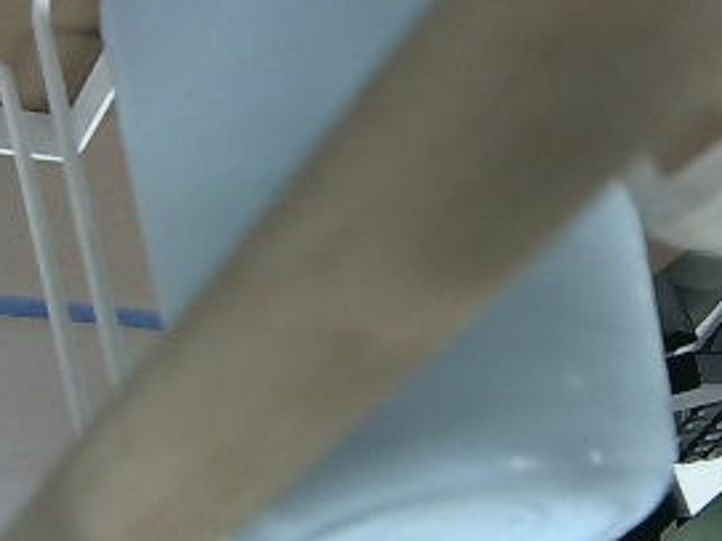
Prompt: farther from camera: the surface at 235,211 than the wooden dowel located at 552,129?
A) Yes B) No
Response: A)

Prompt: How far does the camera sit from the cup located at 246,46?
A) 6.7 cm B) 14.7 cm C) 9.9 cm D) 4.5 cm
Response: B)

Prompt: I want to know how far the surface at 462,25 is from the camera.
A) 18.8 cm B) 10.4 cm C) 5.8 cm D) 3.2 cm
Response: C)

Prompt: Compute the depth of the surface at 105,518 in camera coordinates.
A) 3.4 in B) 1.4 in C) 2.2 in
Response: A)

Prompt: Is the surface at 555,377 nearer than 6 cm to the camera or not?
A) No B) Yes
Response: A)

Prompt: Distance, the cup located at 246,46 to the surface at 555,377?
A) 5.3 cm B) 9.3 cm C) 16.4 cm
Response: A)

